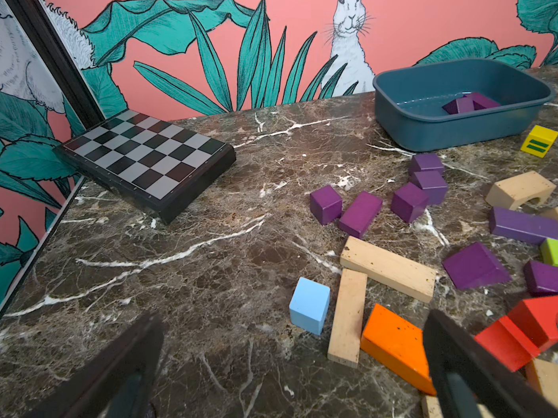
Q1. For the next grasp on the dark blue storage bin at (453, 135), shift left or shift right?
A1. Easy: right.

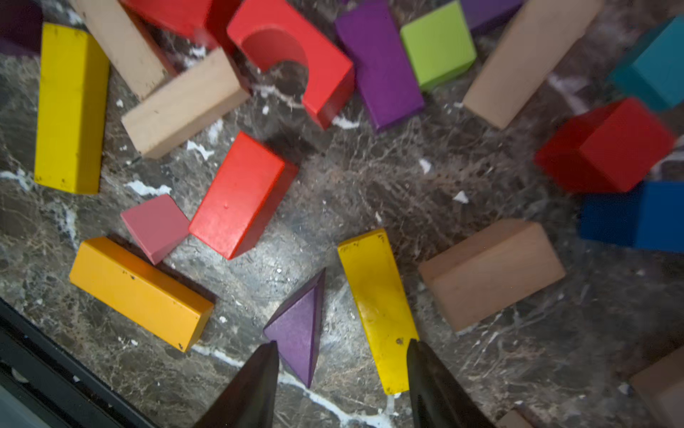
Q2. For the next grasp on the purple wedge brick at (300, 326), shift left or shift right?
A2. Easy: left.

